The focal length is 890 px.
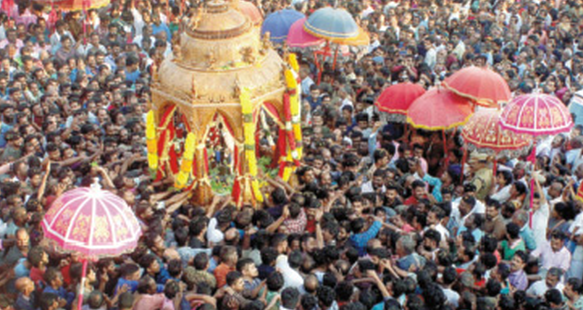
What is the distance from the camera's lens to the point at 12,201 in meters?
8.89

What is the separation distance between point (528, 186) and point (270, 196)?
291 cm

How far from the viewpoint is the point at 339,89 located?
12.5 m

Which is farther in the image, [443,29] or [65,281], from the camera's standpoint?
[443,29]

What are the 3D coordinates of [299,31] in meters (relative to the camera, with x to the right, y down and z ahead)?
(0.12, -1.85, 13.35)

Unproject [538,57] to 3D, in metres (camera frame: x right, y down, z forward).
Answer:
(3.77, -1.50, 13.83)

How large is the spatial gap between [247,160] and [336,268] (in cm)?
253

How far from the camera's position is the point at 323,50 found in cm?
1391

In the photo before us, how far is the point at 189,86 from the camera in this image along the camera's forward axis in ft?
32.5

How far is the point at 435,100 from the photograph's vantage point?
425 inches

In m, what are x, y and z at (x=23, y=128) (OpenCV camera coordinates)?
(-3.22, -0.32, 10.61)

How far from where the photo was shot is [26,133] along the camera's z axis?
10.5m

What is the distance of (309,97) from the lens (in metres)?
12.7

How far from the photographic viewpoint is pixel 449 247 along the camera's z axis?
8857mm

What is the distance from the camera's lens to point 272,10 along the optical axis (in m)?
15.9

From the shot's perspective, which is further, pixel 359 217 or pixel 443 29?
pixel 443 29

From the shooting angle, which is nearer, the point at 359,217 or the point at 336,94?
the point at 359,217

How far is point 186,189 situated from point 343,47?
4.72 m

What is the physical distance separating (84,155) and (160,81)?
49.6 inches

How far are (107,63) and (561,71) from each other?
22.2 feet

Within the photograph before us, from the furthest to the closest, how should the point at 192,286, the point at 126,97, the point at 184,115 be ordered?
the point at 126,97, the point at 184,115, the point at 192,286

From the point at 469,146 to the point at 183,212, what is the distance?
3.37 meters

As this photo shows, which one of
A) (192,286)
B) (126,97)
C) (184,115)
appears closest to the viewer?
(192,286)
